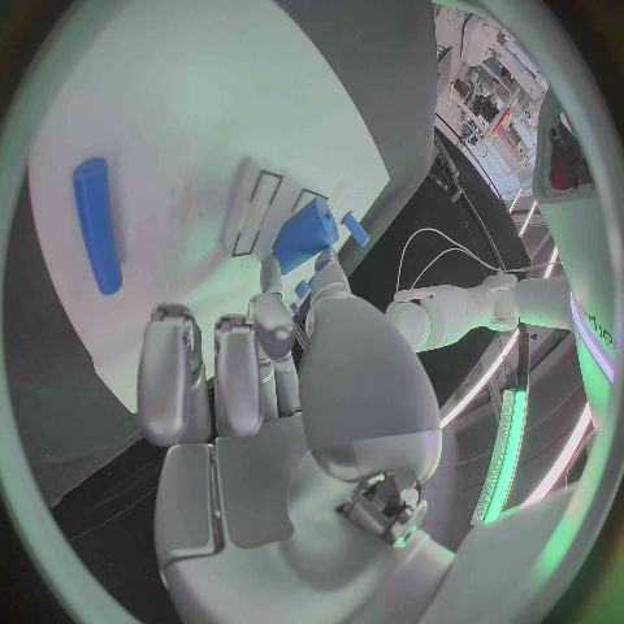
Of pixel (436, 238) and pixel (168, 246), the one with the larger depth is pixel (436, 238).
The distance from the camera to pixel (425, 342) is 31.5 centimetres.
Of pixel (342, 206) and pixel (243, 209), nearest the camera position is pixel (243, 209).
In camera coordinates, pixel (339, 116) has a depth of 10.1 centimetres.
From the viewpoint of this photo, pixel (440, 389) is 89.8 centimetres away.
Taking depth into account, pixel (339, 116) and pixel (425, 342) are 35.3 centimetres apart.
